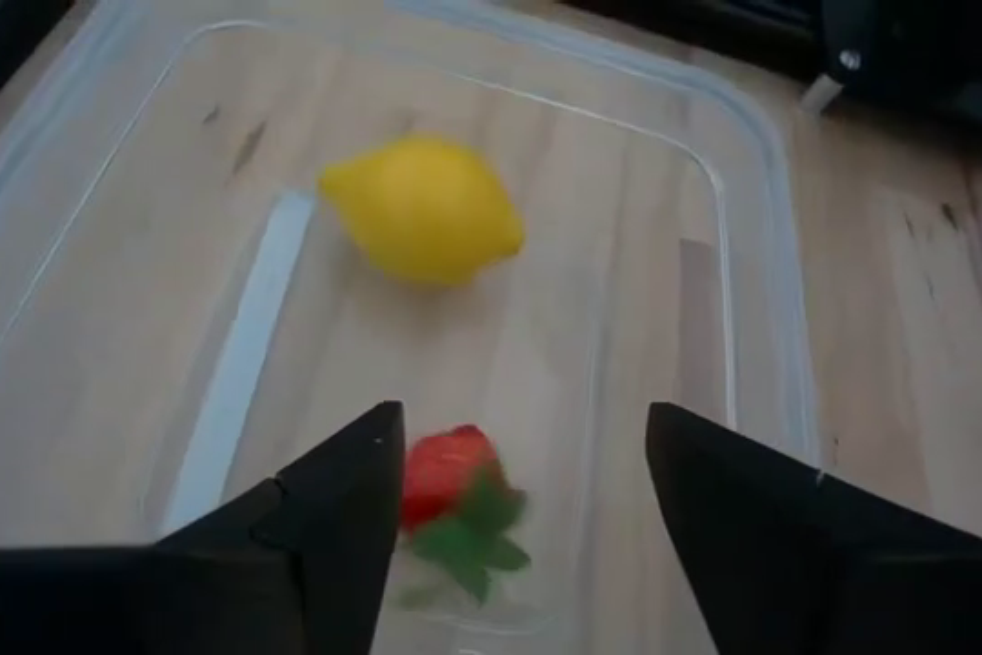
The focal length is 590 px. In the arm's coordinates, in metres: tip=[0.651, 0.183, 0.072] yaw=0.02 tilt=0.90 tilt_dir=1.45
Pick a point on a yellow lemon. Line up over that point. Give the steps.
Yellow lemon: pixel (420, 204)
Where the gripper would land: (475, 513)
Offset right in the picture ~ -0.021 m
Offset up in the picture ~ 0.077 m
Picture right, in the arm's axes = (cos(yaw), sin(yaw)) = (cos(0.02), sin(0.02)) = (1.000, 0.020)
Picture up, in the arm's axes = (-sin(yaw), cos(yaw)) = (-0.020, 1.000)
Move = offset right * picture right + offset up * picture up = -0.021 * (1.000, 0.020) + 0.077 * (-0.020, 1.000) = (-0.023, 0.077) m
Target = tip + move = (0.651, 0.183) + (-0.023, 0.077) = (0.628, 0.260) m
Length of the move = sqrt((-0.023)**2 + 0.077**2) = 0.080 m
Lined up already (within 0.02 m)? 0.080 >= 0.02, so no
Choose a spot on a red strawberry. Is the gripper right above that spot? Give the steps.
Red strawberry: pixel (448, 481)
Where the gripper would land: (475, 513)
Offset right in the picture ~ -0.008 m
Offset up in the picture ~ 0.007 m
Picture right, in the arm's axes = (cos(yaw), sin(yaw)) = (cos(0.02), sin(0.02)) = (1.000, 0.020)
Picture up, in the arm's axes = (-sin(yaw), cos(yaw)) = (-0.020, 1.000)
Move = offset right * picture right + offset up * picture up = -0.008 * (1.000, 0.020) + 0.007 * (-0.020, 1.000) = (-0.008, 0.007) m
Target = tip + move = (0.651, 0.183) + (-0.008, 0.007) = (0.643, 0.190) m
Length of the move = sqrt((-0.008)**2 + 0.007**2) = 0.011 m
Lined up (within 0.02 m)? 0.011 < 0.02, so yes
